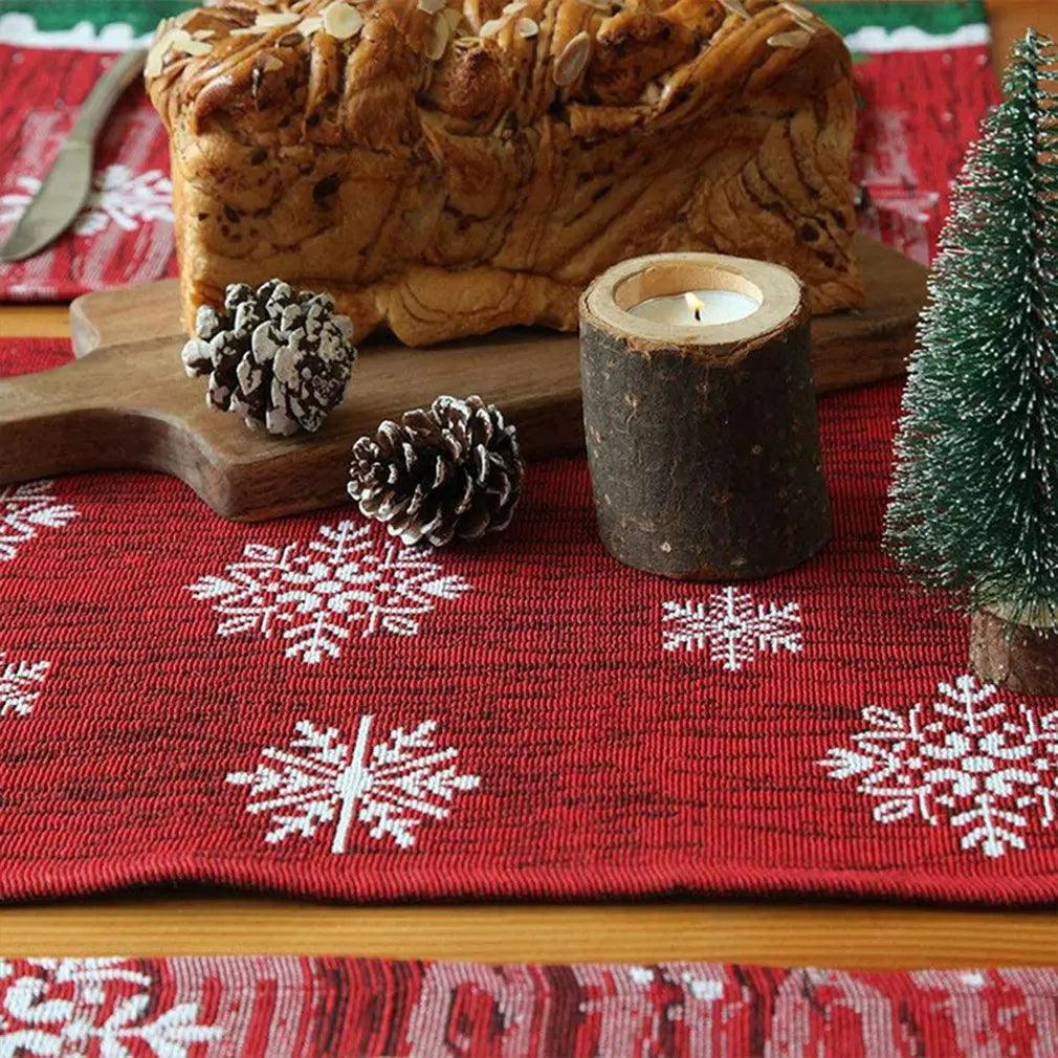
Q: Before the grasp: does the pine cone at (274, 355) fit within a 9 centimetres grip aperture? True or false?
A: true
